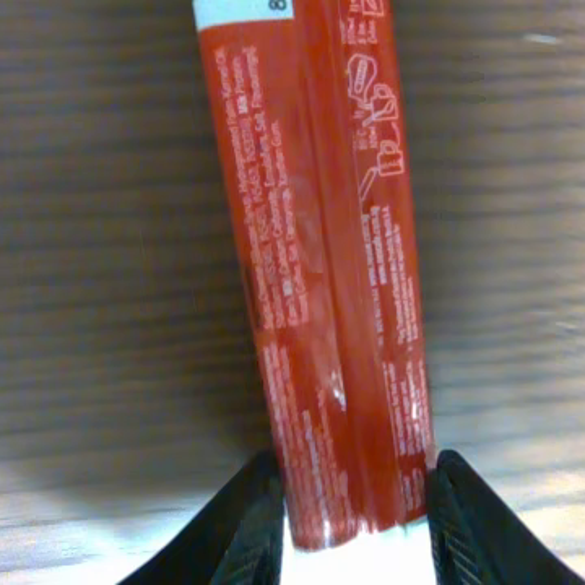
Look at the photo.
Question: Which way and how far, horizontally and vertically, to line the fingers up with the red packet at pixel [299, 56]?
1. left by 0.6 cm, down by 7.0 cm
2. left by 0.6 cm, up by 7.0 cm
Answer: 2

